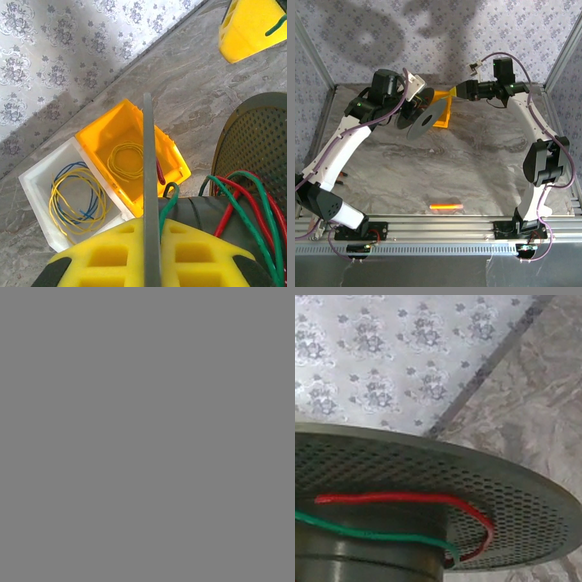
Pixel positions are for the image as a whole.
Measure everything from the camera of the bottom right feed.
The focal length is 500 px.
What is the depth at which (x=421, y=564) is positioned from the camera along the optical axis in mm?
198

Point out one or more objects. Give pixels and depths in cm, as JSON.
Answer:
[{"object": "spool", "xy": [349, 576], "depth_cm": 18.2}]

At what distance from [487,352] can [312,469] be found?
667mm

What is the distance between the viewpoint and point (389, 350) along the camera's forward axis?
75.5 cm

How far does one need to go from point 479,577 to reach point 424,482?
1.317 feet

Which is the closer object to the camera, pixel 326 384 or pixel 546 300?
pixel 326 384

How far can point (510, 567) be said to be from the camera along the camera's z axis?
10.91 inches

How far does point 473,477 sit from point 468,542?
0.258ft

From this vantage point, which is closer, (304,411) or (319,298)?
(319,298)

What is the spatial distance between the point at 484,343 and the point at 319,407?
271mm

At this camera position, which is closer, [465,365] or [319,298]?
[319,298]

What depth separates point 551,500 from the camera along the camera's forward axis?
177mm

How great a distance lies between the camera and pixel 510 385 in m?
0.697

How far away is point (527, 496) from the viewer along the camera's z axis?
17.5 cm

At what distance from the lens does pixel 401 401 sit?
2.602ft

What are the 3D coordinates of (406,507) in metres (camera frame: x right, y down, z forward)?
(-0.012, 0.027, 0.192)

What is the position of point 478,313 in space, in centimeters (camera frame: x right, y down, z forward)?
(5.7, -18.4, 77.6)

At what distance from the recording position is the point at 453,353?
789 millimetres
